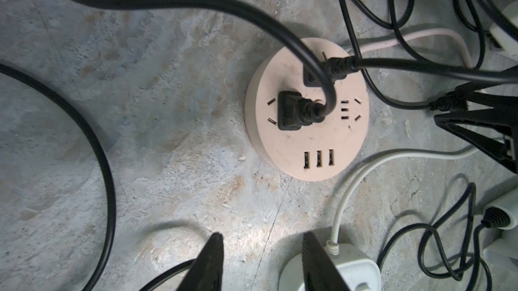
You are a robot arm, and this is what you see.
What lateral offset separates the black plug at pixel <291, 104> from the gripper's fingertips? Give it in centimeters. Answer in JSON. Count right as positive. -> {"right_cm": 2.0}
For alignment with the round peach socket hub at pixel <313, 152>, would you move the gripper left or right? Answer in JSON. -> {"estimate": "right"}
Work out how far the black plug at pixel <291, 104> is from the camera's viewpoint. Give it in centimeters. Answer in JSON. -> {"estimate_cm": 14.1}
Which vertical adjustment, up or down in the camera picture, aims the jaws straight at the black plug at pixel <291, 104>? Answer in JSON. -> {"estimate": "up"}
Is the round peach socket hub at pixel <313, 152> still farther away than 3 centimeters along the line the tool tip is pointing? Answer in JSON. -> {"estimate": true}
